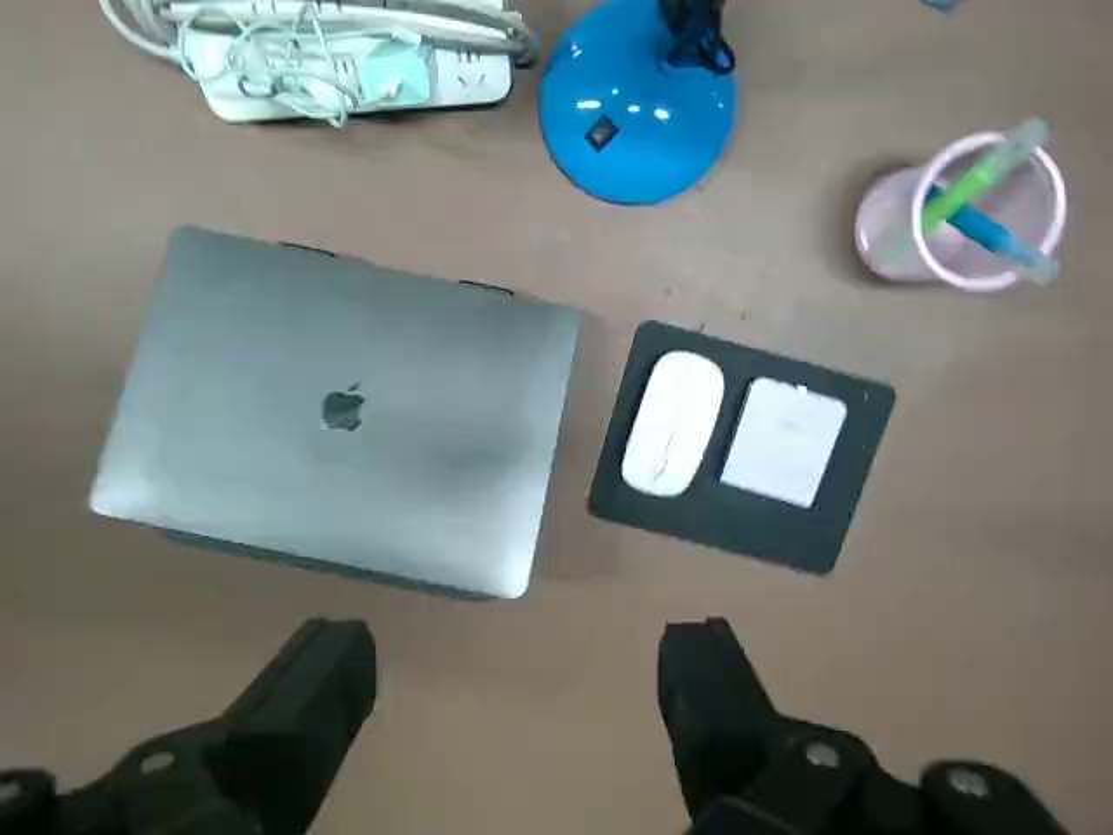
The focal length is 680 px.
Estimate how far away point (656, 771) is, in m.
0.59
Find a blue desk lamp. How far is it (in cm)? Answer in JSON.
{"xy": [635, 96], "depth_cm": 46.3}
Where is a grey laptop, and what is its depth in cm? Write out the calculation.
Position in the image: (339, 435)
Edges: (130, 366), (553, 458)
Span in the image = √((553 − 130)² + (458 − 366)²) = 433 px
Real span ≈ 30.5 cm
Distance = focal length × real span ÷ span in the image = 680 × 30.5 ÷ 433 = 47.9 cm
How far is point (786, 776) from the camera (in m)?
0.09
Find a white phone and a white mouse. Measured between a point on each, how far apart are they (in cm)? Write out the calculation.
White phone: pixel (783, 444), depth ≈ 52.4 cm
White mouse: pixel (672, 423), depth ≈ 49.9 cm
Difference in the image plane ≈ 9.2 cm
Depth difference = 52.4 − 49.9 = 2.5 cm
Total distance = √(difference in the image plane² + depth difference²) = √(9.2² + 2.5²) = 9.5 cm
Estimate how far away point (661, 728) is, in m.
0.58
